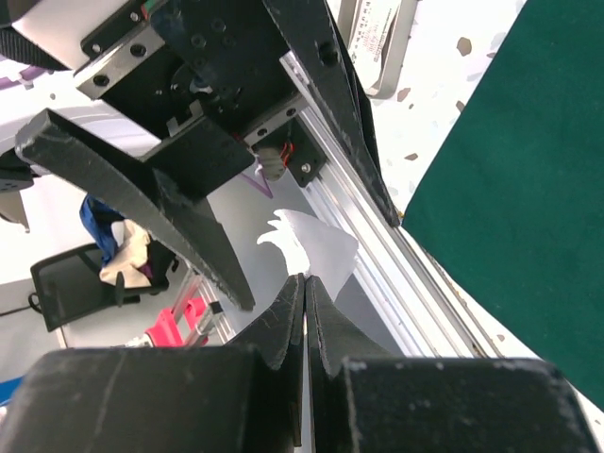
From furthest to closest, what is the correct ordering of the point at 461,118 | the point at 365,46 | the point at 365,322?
the point at 365,322 > the point at 365,46 > the point at 461,118

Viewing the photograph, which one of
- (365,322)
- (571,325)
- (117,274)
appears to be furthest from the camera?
(117,274)

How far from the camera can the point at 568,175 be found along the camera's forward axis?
0.320 meters

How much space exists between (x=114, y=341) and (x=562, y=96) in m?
2.281

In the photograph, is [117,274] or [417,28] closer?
[417,28]

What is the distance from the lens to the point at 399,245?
0.472m

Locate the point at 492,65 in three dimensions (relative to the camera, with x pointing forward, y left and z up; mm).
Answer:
(349, -173, 159)

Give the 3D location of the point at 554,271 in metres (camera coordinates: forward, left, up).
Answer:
(0.342, -0.228, -0.036)

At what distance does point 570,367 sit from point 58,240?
259.8 centimetres

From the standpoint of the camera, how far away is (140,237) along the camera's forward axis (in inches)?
77.46

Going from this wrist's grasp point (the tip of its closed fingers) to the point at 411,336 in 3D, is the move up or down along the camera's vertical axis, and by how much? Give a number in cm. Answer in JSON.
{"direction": "down", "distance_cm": 11.7}

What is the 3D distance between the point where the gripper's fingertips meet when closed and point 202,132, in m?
0.092

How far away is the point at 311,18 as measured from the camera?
0.136 metres

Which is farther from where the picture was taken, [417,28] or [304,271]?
[417,28]

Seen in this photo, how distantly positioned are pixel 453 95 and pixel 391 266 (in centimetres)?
21.8

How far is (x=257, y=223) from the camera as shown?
0.696m

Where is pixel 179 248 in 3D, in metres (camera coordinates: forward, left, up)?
(0.174, 0.061, -0.008)

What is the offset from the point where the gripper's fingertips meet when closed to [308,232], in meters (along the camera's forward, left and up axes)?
(0.020, -0.001, 0.018)

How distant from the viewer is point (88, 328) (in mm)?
2041

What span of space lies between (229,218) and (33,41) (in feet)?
2.095

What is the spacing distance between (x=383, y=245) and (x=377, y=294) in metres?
0.072

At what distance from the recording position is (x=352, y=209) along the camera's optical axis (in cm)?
51.6

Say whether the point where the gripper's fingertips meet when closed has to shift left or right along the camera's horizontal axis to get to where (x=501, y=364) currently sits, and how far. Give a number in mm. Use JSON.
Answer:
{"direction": "right", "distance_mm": 18}

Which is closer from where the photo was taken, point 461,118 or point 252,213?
point 461,118

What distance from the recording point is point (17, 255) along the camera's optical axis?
2.134 metres

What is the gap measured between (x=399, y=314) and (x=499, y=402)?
478mm

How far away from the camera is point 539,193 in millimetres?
340
